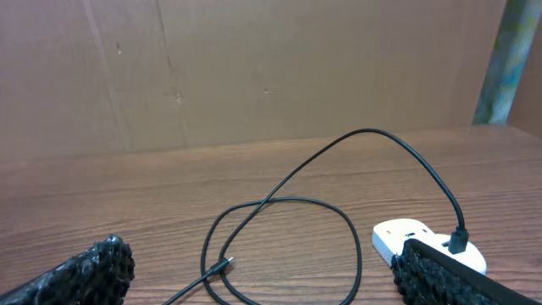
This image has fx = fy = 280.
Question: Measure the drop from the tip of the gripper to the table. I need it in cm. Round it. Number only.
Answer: 18

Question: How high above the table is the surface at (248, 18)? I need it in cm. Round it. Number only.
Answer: 26

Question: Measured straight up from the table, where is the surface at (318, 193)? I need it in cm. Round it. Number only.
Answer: 0

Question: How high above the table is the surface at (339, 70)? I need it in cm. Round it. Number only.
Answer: 14

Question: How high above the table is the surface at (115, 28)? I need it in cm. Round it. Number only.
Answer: 26

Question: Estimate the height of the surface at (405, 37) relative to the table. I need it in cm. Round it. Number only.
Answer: 20

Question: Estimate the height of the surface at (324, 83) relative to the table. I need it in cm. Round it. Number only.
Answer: 12

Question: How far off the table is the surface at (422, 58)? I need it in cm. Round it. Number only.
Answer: 16

